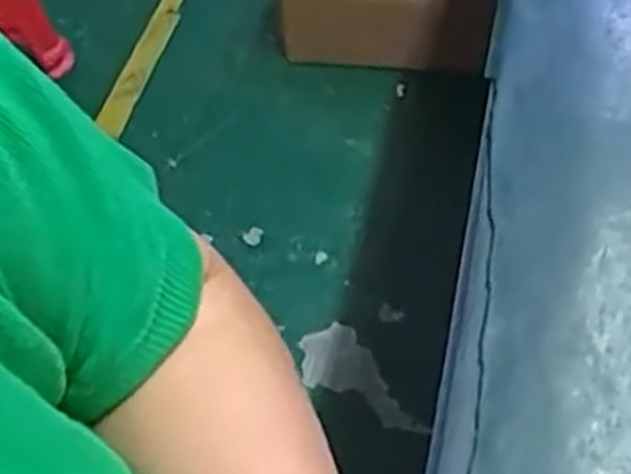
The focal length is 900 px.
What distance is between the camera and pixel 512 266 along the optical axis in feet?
1.257

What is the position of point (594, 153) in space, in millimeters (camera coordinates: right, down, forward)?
(133, -40, 414)

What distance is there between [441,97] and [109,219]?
1.170 m

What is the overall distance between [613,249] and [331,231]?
0.899 metres

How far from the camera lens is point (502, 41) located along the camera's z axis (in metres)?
0.449

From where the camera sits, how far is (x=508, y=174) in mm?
412

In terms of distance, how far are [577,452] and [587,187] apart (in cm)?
13.3

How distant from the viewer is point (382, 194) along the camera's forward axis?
1.333 meters

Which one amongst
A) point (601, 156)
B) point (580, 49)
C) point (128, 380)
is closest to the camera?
point (128, 380)

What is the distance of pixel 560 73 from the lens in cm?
45.0

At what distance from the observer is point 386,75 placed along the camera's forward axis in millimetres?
1440

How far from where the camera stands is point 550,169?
0.412m

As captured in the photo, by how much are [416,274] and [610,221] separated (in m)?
0.815

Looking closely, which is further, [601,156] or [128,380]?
[601,156]

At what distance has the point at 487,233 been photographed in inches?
15.60

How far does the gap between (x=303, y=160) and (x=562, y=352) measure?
111.3 cm

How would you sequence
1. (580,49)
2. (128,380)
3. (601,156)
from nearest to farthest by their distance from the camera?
(128,380)
(601,156)
(580,49)

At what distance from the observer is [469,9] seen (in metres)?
1.285

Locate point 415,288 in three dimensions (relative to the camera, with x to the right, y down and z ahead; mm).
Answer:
(136, 69, 1195)

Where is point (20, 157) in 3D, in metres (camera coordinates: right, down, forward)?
(-0.074, -0.020, 0.245)

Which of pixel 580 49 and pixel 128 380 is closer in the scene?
pixel 128 380

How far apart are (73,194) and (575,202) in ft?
0.744
